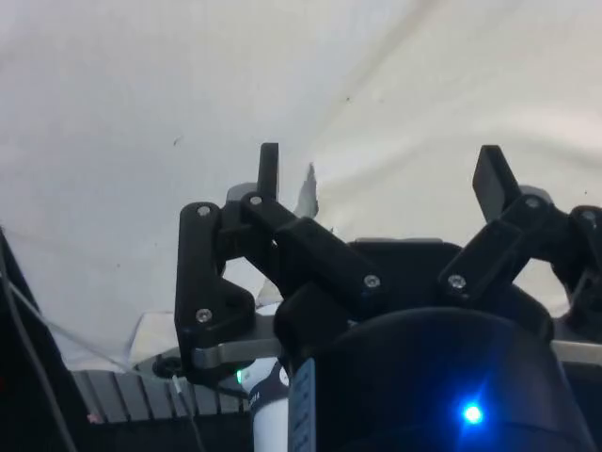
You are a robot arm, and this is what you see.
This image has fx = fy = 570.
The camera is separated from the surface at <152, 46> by 54 cm.
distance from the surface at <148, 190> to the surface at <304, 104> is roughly 21 cm
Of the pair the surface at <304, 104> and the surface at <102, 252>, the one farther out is the surface at <102, 252>.
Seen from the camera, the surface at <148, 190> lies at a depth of 66 cm.
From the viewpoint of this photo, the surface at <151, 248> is 73 cm away.
